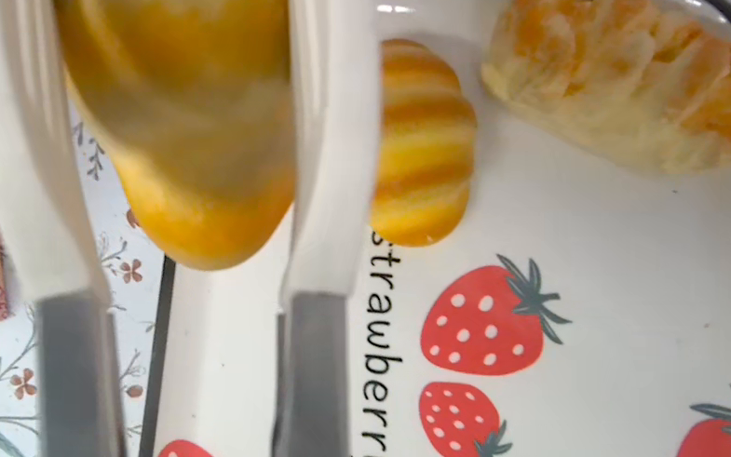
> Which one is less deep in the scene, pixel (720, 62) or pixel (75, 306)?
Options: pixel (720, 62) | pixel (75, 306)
pixel (75, 306)
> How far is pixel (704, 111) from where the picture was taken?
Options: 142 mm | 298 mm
298 mm
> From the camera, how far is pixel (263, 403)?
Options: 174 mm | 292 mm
292 mm
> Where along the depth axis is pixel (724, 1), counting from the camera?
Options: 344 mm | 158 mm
344 mm
